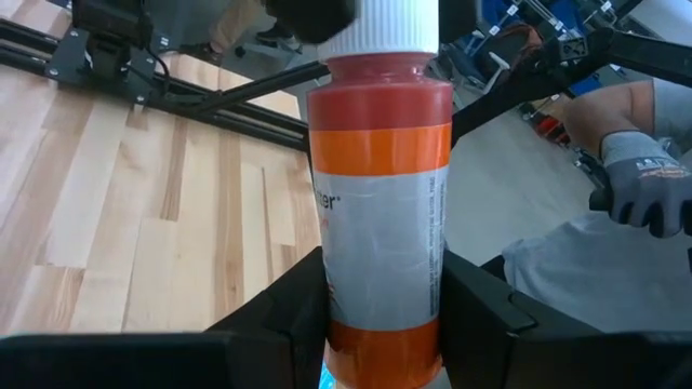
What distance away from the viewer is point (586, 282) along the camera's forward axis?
2.114ft

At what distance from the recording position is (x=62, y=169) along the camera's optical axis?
0.434m

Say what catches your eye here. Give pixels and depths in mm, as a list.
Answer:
- label (378,308): 84 mm

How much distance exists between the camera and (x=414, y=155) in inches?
2.94

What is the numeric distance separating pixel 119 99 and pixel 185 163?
0.149 m

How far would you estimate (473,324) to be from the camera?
0.237 feet

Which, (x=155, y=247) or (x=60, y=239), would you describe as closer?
(x=60, y=239)

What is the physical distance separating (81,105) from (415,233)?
604 mm

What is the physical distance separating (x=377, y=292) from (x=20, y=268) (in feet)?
1.426

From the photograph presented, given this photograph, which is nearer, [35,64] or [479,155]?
[35,64]

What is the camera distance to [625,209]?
1.408 ft

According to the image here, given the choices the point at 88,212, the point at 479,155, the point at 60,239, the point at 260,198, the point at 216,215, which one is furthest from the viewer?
the point at 479,155

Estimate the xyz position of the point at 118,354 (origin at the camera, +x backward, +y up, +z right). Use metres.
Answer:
(-0.034, -0.016, -0.023)

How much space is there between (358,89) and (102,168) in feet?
1.685

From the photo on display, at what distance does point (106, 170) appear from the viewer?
465 mm

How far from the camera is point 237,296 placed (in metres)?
0.458

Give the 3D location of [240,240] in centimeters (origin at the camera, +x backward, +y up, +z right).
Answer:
(-51.3, -6.3, -15.8)

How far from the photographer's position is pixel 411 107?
7.2cm
